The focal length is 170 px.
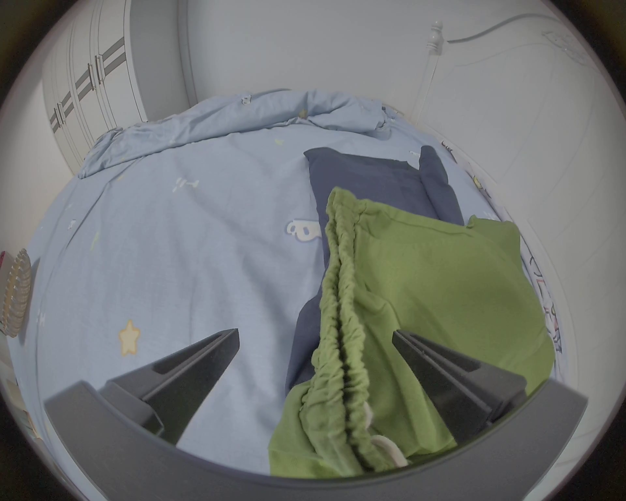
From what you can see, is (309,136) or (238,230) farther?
(309,136)

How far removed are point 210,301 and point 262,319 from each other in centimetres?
5.2

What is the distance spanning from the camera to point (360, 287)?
14.0 cm

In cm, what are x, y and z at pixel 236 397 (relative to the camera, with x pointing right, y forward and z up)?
(-5.7, 9.6, -11.0)

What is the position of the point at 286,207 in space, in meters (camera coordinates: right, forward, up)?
(-0.032, 0.210, 0.055)

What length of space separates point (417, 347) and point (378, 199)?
181 mm

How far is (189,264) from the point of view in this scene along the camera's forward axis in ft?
0.509

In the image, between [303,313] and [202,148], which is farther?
[202,148]

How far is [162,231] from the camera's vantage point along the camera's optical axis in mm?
176

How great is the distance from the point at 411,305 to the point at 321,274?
0.089 m

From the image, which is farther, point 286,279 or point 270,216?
point 270,216

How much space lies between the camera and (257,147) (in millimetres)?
315

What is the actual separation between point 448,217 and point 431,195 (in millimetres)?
52

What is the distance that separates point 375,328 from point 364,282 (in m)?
0.040

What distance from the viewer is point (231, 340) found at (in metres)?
0.081

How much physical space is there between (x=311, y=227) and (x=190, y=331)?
0.161 metres

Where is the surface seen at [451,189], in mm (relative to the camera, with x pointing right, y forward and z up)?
(230, 222, 100)

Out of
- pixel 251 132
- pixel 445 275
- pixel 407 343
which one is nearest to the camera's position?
pixel 407 343

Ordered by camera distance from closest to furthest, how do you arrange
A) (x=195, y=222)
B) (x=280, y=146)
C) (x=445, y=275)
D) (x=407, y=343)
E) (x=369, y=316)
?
(x=407, y=343)
(x=369, y=316)
(x=445, y=275)
(x=195, y=222)
(x=280, y=146)

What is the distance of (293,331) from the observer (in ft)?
0.424

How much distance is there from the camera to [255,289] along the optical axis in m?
0.147

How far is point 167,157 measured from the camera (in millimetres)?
305

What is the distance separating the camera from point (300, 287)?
15.1 cm
